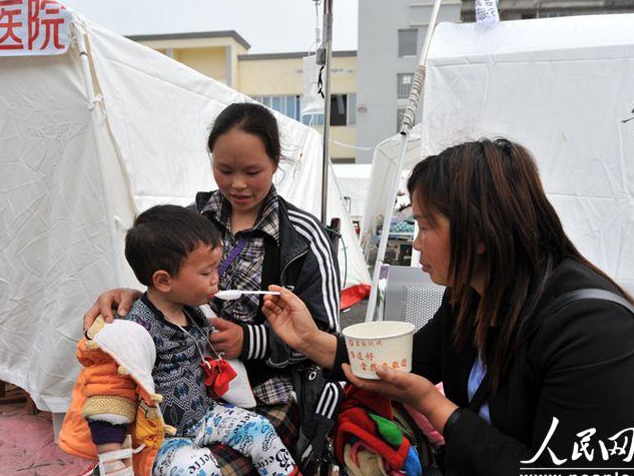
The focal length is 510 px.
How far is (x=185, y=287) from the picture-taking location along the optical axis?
1378mm

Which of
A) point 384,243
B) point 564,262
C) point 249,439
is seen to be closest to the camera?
point 564,262

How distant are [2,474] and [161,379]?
184 cm

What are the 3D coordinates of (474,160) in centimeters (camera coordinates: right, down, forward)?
(36, -18, 115)

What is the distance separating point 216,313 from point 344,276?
16.0 ft

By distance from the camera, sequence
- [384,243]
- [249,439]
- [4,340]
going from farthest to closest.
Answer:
1. [384,243]
2. [4,340]
3. [249,439]

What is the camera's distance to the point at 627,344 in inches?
37.8

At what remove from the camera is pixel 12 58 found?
2892 mm

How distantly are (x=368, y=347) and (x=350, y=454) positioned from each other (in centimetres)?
40

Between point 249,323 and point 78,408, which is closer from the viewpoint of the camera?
point 78,408

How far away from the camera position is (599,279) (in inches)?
43.6

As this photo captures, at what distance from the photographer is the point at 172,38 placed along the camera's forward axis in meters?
25.1

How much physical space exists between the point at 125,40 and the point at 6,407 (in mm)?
2466

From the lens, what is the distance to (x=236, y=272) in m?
1.60

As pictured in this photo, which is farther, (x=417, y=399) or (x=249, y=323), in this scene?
(x=249, y=323)

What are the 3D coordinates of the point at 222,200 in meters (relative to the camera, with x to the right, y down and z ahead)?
(-0.32, -0.12, 1.72)

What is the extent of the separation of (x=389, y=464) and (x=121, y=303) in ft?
2.96

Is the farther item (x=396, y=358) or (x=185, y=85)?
(x=185, y=85)

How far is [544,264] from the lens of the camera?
1.16 m

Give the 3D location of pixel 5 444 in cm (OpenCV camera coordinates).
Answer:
(-173, 115, 284)

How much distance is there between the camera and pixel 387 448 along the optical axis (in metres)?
1.34

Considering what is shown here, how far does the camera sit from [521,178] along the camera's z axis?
1.13m

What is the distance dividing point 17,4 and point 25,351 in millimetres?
1935
